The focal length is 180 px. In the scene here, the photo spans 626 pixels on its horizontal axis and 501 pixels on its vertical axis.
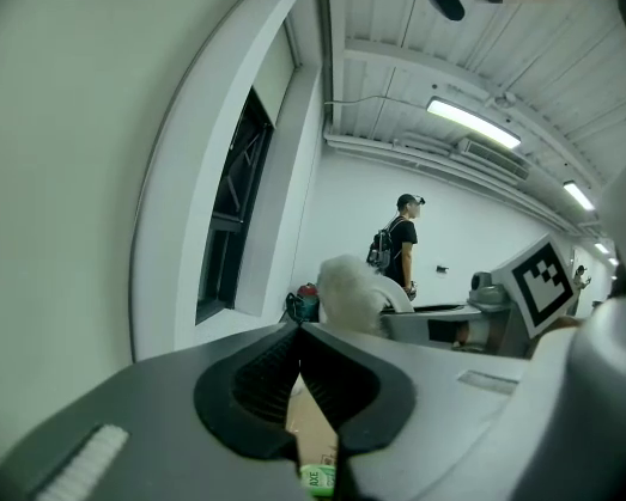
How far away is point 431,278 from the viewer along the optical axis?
264.7 cm

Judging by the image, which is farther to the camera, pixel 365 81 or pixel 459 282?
pixel 459 282

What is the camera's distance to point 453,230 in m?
2.585

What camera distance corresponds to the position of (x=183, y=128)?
377 mm

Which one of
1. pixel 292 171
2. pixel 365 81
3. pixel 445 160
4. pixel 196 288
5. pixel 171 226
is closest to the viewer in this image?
pixel 171 226

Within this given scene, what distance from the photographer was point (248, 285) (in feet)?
4.230

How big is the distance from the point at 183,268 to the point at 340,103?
2297 millimetres

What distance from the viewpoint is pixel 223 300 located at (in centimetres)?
129.1

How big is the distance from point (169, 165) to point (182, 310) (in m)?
0.414

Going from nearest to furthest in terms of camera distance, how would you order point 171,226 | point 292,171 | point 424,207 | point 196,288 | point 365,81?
point 171,226 < point 196,288 < point 292,171 < point 365,81 < point 424,207

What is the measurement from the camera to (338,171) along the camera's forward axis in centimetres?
265.8

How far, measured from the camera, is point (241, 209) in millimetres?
1209

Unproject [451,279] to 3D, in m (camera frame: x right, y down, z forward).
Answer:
(2.324, 0.505, 2.624)

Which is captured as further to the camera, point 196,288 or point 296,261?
point 296,261

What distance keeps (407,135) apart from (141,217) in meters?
2.962

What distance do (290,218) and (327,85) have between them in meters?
1.672

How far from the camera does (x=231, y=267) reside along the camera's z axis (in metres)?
1.269

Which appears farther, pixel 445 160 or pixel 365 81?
pixel 445 160

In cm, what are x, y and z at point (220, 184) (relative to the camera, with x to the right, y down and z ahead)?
(-69.1, -49.2, 120.3)

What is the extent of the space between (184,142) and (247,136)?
951 millimetres

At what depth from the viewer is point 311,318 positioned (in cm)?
246.5

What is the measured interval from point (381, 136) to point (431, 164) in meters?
0.898

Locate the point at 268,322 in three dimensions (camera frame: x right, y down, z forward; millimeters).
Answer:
(-406, 674, 1596)
